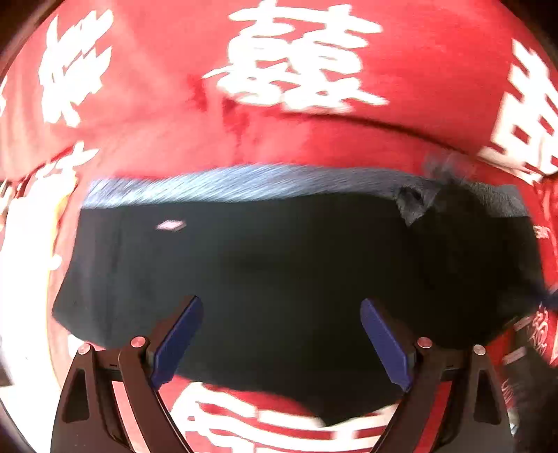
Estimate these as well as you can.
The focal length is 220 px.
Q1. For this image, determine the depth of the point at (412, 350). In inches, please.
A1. 2.4

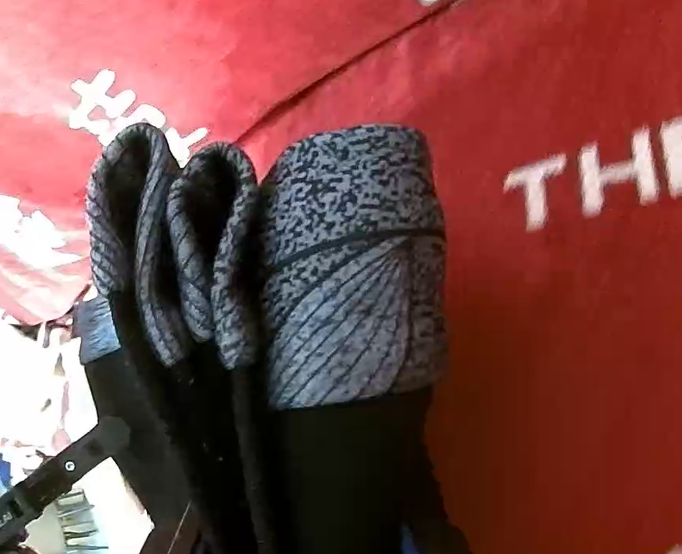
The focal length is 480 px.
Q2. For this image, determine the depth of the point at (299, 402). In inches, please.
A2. 3.7

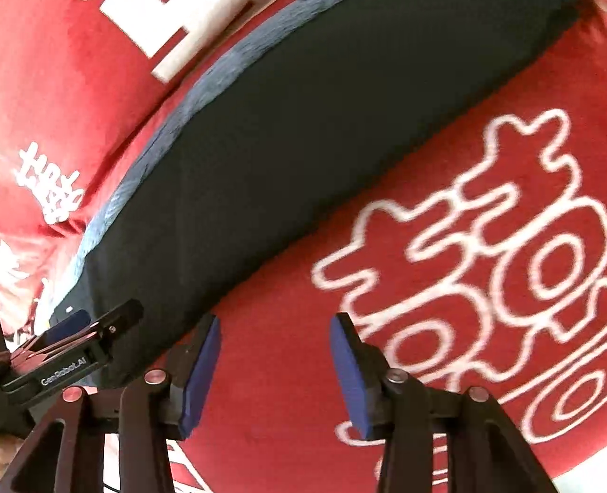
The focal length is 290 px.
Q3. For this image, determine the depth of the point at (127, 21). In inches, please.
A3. 6.8

